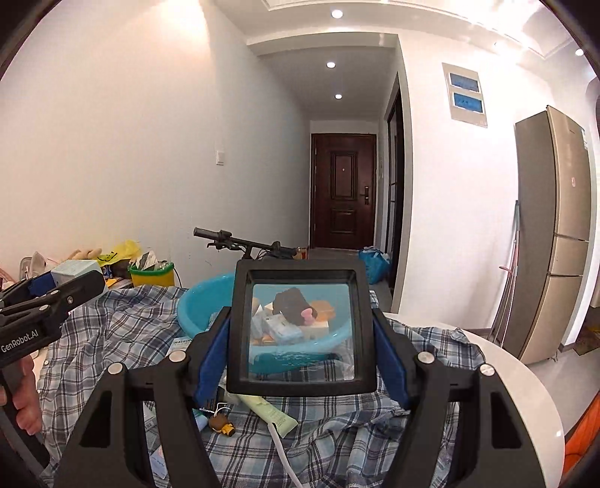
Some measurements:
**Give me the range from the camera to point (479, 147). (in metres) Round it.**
I'd estimate 1.14 m.

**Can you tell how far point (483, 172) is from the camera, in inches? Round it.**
Close to 46 in.

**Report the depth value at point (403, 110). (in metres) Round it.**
1.43 m.

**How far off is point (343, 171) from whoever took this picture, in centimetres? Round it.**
About 399 cm from the camera.

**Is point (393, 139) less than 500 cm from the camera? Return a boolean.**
True

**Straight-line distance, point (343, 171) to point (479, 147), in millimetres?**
The distance is about 2975 mm.

